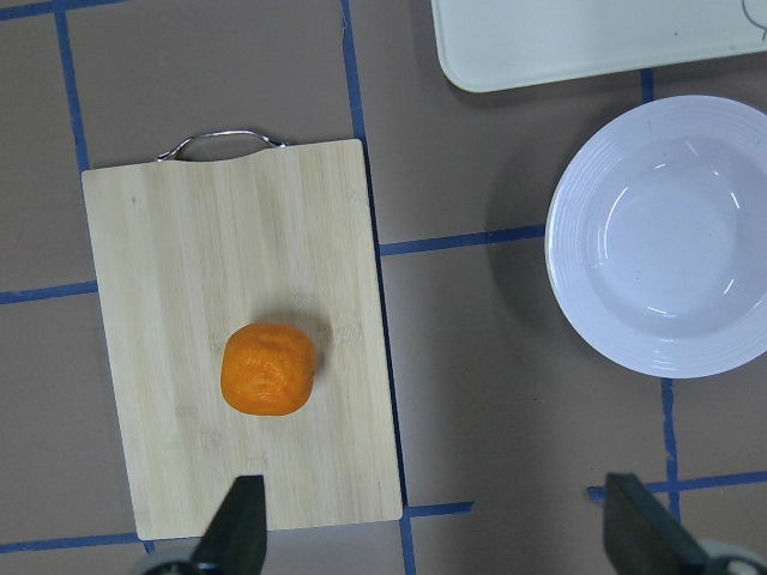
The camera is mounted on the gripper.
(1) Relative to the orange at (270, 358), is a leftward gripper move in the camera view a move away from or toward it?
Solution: toward
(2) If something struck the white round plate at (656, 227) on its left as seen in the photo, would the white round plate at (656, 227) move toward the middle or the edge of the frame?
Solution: the edge
